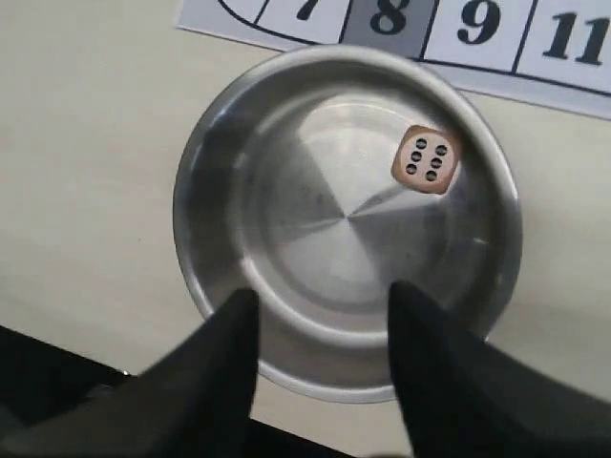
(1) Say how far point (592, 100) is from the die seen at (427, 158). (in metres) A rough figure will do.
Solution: Around 0.08m
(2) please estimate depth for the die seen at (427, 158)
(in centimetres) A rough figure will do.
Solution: Around 23cm
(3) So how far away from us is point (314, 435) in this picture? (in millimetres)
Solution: Around 300mm
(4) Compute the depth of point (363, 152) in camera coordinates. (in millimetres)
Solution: Around 268mm
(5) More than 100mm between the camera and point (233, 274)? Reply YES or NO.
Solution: YES
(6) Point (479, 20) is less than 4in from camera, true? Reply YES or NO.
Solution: NO
